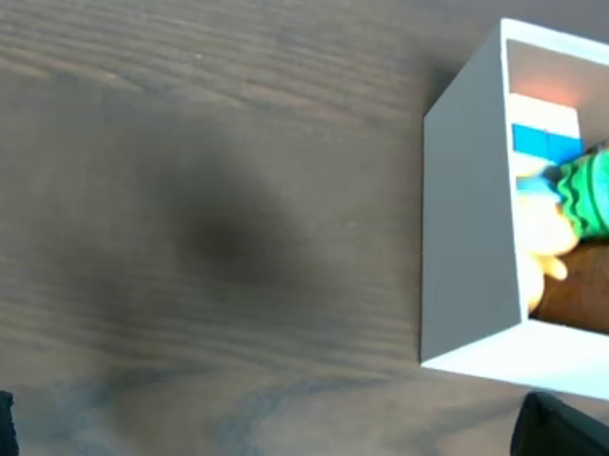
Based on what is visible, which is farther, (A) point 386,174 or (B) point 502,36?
(A) point 386,174

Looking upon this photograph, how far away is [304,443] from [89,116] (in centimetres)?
24.4

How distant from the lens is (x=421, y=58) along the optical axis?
16.99 inches

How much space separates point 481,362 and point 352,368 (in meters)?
0.07

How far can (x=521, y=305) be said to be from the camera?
0.770ft

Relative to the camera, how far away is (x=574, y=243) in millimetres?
333

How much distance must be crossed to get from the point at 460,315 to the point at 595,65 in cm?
18.0

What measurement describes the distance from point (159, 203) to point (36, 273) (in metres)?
0.08

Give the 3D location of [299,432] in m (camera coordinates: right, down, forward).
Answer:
(-0.003, 0.113, 0.287)

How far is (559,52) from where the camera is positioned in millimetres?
326

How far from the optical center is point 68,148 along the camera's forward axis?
0.32 m

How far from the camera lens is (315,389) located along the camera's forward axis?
11.80 inches

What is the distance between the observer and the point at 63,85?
1.106ft

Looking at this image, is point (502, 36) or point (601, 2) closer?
point (502, 36)

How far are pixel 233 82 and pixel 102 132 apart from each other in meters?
0.10

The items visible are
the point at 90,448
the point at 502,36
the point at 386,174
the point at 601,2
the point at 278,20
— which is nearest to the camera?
the point at 90,448

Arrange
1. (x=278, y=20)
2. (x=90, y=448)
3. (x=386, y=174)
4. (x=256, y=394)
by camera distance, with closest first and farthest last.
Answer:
1. (x=90, y=448)
2. (x=256, y=394)
3. (x=386, y=174)
4. (x=278, y=20)

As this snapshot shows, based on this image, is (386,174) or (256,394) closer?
(256,394)

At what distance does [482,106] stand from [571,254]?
10.3cm

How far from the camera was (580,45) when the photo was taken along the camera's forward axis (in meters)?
0.33

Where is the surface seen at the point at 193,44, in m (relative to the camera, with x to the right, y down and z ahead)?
(-0.082, -0.135, 0.379)

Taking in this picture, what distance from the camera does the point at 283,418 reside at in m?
0.29

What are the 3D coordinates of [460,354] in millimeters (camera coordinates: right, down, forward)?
(83, 68, 289)
